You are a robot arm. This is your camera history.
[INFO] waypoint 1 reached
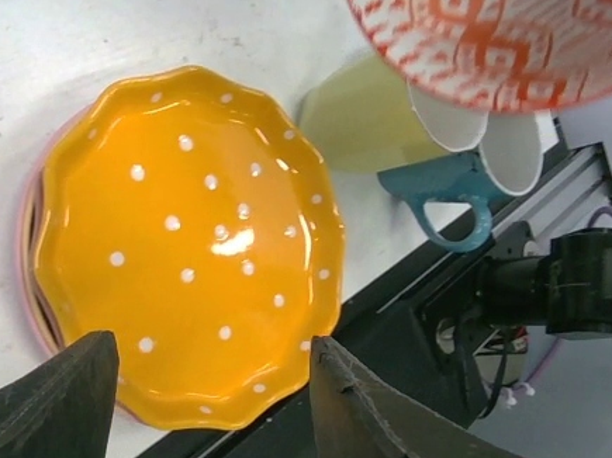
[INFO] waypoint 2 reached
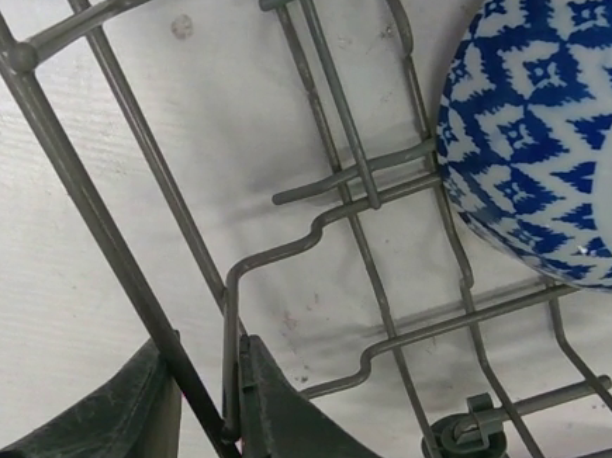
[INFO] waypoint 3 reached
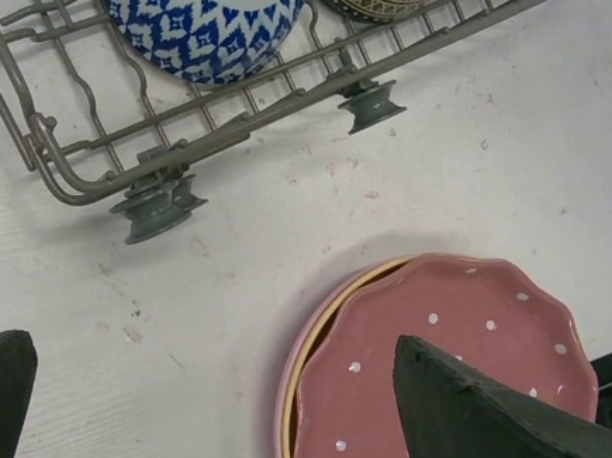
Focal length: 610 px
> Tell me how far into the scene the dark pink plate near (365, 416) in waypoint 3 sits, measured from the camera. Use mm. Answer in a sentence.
The camera sees the dark pink plate near (365, 416) in waypoint 3 at a depth of 351 mm.
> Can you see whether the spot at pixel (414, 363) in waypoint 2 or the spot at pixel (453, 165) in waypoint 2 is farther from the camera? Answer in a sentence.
Of the two, the spot at pixel (414, 363) in waypoint 2 and the spot at pixel (453, 165) in waypoint 2, the farther is the spot at pixel (414, 363) in waypoint 2.
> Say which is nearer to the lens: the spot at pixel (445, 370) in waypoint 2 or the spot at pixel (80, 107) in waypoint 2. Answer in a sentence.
Between the spot at pixel (445, 370) in waypoint 2 and the spot at pixel (80, 107) in waypoint 2, the lens is nearest to the spot at pixel (80, 107) in waypoint 2.
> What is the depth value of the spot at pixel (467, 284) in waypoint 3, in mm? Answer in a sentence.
From the look of it, the spot at pixel (467, 284) in waypoint 3 is 372 mm from the camera.
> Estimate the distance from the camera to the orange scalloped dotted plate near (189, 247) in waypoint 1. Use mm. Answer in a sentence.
Seen from the camera, the orange scalloped dotted plate near (189, 247) in waypoint 1 lies at a depth of 331 mm.
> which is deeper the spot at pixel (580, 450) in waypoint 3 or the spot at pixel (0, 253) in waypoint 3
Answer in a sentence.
Of the spot at pixel (580, 450) in waypoint 3 and the spot at pixel (0, 253) in waypoint 3, the camera is farther from the spot at pixel (0, 253) in waypoint 3.
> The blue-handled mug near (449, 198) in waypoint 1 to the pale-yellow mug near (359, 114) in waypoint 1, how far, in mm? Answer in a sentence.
Measured in 3D, the distance from the blue-handled mug near (449, 198) in waypoint 1 to the pale-yellow mug near (359, 114) in waypoint 1 is 112 mm.
